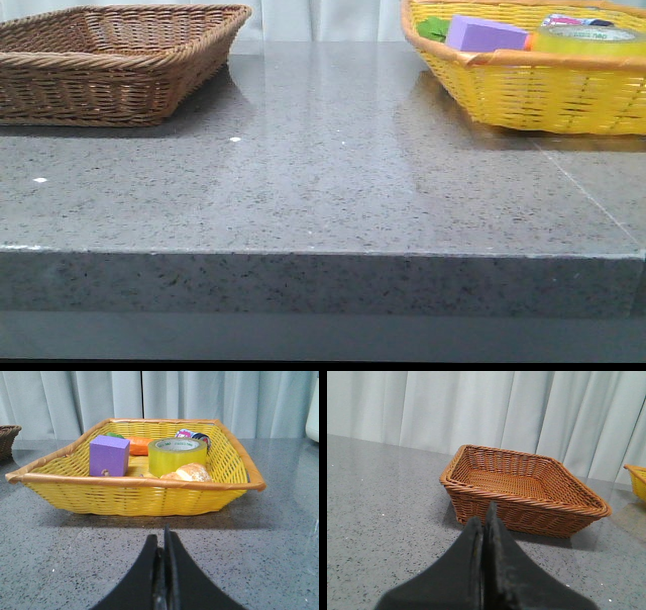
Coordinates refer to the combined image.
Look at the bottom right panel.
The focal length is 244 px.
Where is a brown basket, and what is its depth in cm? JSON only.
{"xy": [526, 510], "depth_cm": 32.4}
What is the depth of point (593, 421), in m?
0.77
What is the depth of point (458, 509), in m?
0.34
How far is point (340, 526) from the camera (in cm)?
30.3
